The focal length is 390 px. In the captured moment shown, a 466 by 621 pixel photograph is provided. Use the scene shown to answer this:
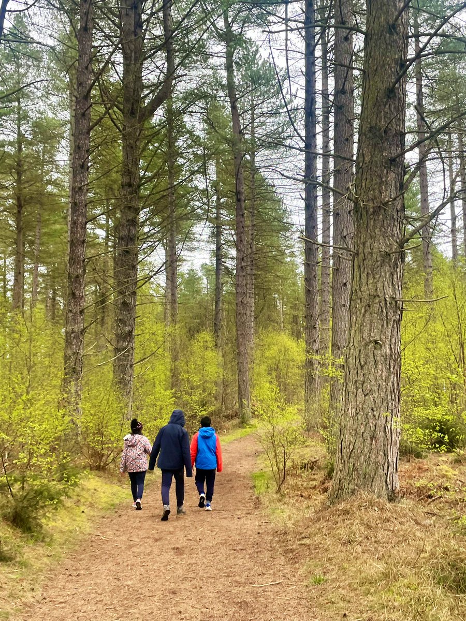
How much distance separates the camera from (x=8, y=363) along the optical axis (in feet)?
19.5

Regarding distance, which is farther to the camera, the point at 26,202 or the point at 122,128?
the point at 26,202

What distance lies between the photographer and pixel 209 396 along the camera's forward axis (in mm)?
17875

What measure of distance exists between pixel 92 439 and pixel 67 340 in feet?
6.36

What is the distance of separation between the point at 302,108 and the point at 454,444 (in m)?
7.80

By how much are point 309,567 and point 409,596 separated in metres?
1.15

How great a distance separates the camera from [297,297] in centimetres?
2844

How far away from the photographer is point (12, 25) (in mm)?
6230

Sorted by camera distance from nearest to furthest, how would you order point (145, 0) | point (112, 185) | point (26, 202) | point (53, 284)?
point (145, 0) → point (112, 185) → point (26, 202) → point (53, 284)

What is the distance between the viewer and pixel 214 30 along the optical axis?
11.3m

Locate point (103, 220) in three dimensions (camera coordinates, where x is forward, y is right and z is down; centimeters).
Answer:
(1516, -502, -350)

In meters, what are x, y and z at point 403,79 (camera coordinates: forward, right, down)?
(4.53, 1.96, -2.66)

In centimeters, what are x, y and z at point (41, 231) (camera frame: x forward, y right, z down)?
(1739, -849, -350)

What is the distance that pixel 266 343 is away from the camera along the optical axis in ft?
70.7

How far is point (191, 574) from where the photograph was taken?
3.83m

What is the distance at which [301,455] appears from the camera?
8453mm

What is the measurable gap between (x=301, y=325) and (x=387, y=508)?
27608 mm

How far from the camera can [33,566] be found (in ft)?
12.7

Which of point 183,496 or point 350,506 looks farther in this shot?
point 183,496

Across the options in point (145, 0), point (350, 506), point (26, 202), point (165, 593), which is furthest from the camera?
point (26, 202)

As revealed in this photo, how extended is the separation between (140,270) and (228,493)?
8.30 meters

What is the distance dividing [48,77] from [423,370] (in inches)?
517

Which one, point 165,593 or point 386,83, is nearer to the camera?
point 165,593
